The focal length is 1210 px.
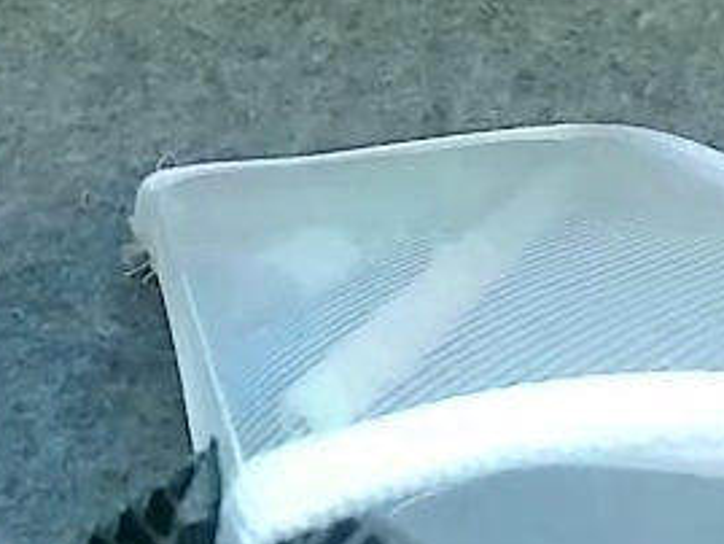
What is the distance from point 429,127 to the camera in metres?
0.33

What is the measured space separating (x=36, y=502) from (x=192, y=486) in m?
0.15

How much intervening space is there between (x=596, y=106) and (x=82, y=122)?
0.14 meters

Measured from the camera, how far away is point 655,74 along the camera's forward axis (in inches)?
13.49

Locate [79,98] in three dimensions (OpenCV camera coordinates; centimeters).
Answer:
(-7.9, -4.8, 33.5)

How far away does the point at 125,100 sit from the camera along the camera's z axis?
334 millimetres

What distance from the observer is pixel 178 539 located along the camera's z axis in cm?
12.4

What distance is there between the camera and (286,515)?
119 millimetres

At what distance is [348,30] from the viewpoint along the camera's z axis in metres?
0.35

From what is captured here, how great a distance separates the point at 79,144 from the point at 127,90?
0.85 inches

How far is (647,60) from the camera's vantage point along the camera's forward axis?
34.5cm

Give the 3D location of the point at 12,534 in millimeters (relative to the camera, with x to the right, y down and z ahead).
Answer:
(-80, 60, 271)

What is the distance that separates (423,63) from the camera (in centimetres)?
34.3

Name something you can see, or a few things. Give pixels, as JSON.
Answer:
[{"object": "pouch", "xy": [614, 276]}]
